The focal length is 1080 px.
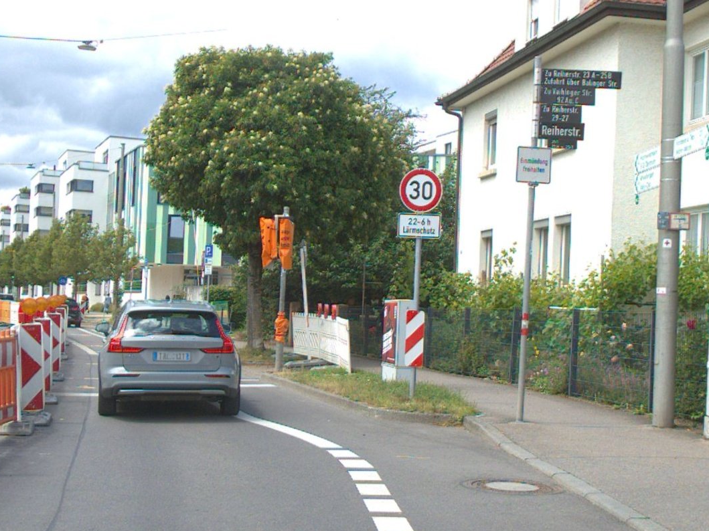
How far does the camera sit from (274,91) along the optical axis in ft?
81.7

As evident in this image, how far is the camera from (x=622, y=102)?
23.2 metres

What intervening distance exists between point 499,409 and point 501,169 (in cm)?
1574

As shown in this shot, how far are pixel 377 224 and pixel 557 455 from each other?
16.3 metres

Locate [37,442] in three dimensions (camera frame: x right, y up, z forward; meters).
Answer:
(-3.35, -1.78, 11.20)

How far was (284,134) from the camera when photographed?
2397 cm

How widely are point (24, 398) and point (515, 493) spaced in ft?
22.8

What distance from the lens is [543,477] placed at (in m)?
9.75

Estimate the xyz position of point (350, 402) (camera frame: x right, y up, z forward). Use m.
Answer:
(-0.06, -1.89, 15.55)

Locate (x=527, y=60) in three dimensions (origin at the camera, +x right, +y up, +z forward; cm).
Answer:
(420, 477, 2689)

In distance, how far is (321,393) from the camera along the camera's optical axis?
17041 mm

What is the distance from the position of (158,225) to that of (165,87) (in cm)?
4694

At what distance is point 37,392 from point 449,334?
1393cm

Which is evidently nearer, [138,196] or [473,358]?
[473,358]

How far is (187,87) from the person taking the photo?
84.9 ft

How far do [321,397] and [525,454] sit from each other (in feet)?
21.1

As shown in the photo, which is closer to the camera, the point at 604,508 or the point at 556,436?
the point at 604,508

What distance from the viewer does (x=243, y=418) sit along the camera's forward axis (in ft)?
45.4

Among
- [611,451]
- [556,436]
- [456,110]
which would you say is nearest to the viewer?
[611,451]

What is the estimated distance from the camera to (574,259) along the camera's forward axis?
81.3 ft

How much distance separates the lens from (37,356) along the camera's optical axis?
12896 millimetres

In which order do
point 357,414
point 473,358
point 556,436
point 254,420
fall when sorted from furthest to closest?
point 473,358 → point 357,414 → point 254,420 → point 556,436

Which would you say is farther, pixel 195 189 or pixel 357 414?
pixel 195 189
